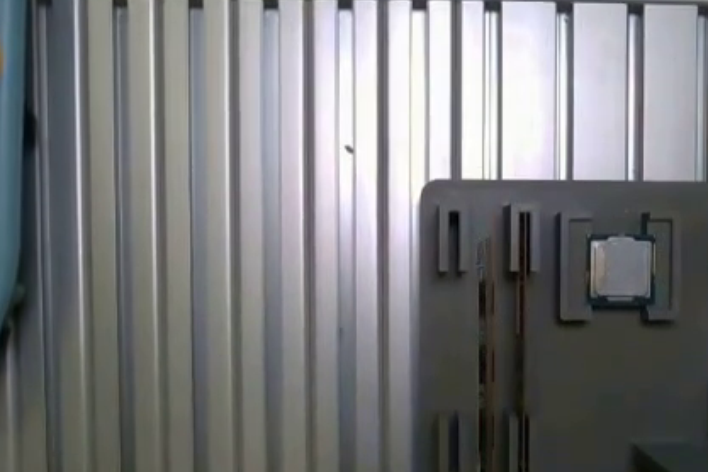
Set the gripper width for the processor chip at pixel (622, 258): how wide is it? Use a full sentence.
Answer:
The width of the processor chip at pixel (622, 258) is 1.3 in.
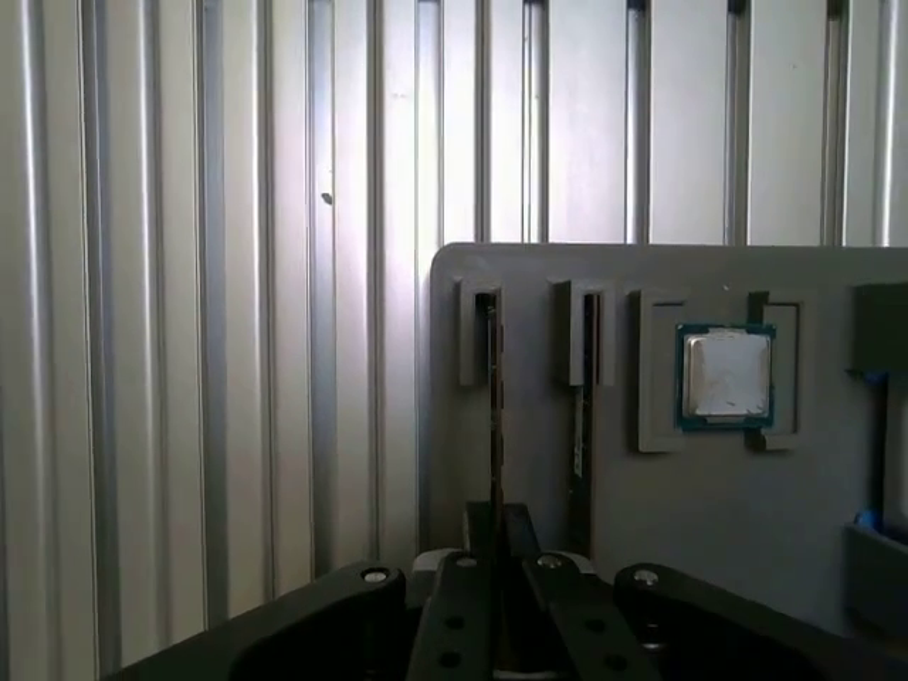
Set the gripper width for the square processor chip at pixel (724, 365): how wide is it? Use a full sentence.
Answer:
The width of the square processor chip at pixel (724, 365) is 1.3 in.
